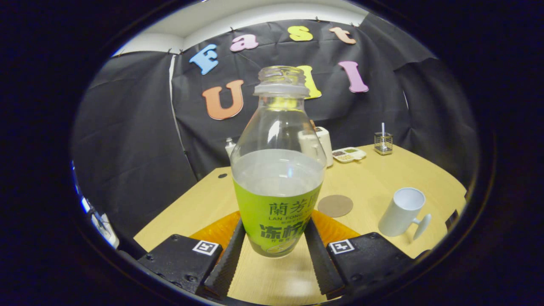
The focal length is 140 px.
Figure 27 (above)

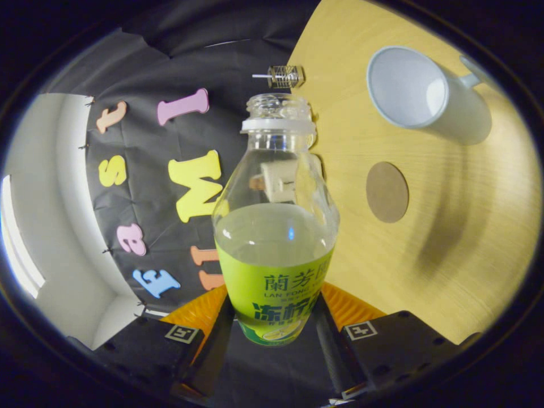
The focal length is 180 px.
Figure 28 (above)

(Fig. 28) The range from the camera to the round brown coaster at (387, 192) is 27.5 cm.
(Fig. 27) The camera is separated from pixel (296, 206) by 7.7 cm.
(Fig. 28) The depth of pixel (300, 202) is 7.3 cm.
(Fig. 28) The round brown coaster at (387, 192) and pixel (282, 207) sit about 28.8 cm from each other.
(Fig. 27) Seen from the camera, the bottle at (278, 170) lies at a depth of 7.4 cm.
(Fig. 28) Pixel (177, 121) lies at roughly 70.2 cm from the camera.
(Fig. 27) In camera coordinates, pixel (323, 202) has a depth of 34.1 cm.
